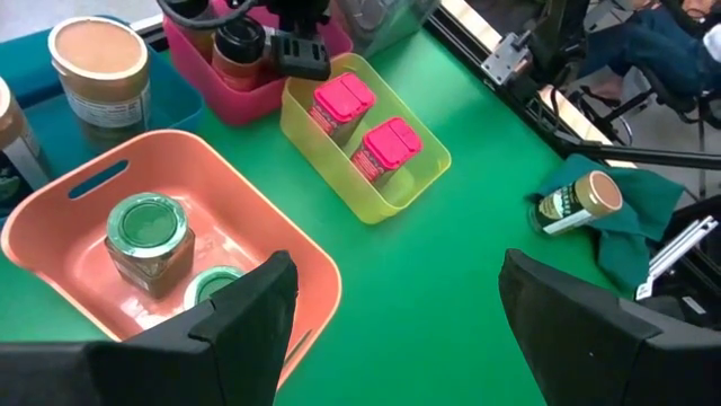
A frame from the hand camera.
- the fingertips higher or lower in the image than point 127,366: higher
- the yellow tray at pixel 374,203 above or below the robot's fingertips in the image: above
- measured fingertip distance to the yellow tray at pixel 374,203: 0.289 m
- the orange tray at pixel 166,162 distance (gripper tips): 0.279 m
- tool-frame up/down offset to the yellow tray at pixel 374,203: down 0.078 m
